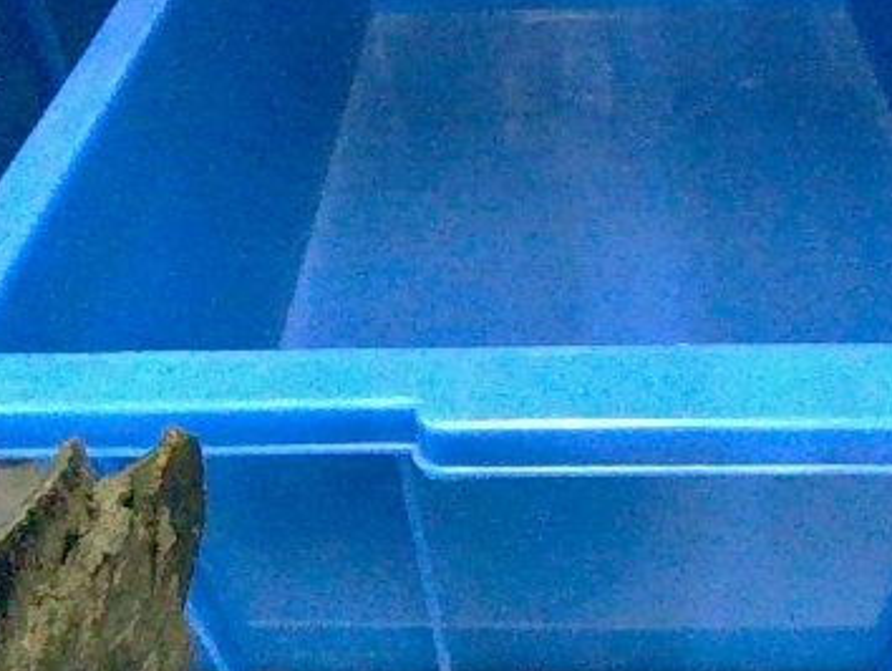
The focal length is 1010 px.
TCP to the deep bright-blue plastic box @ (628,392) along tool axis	8 centimeters.
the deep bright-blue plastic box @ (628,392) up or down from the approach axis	Down.
